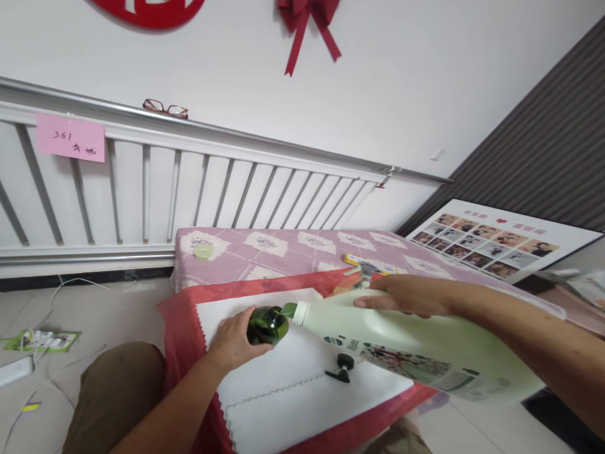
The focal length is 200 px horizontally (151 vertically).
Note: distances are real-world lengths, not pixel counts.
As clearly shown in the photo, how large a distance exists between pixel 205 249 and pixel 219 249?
0.251 ft

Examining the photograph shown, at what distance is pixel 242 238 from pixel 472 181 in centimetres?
165.4

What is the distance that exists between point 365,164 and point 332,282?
0.813m

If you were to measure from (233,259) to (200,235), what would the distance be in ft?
0.727

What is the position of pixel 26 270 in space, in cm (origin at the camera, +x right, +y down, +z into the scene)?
(-116.7, 25.4, 53.3)

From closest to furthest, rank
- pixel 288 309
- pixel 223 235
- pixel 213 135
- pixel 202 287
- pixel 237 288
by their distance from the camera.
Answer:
pixel 288 309
pixel 202 287
pixel 237 288
pixel 213 135
pixel 223 235

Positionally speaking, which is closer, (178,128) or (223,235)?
(178,128)

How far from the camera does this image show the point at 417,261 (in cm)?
126.8

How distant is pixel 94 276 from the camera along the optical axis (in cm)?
72.8

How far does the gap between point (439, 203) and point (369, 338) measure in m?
1.796

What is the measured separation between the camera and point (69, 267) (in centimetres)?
63.1

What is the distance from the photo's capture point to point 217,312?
44.3 centimetres

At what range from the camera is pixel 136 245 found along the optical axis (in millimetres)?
712

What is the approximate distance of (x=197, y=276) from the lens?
0.529 m

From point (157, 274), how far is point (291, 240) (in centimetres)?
84.0

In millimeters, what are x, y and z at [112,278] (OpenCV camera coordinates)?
(-980, 364, 791)

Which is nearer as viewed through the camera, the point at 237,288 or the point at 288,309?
the point at 288,309

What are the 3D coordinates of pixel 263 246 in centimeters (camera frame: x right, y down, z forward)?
(-16.9, 11.2, 85.3)

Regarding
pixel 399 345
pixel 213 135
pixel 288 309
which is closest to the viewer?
pixel 399 345

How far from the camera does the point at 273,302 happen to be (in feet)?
1.784

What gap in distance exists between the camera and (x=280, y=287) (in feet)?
2.081

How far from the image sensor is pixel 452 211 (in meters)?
1.767
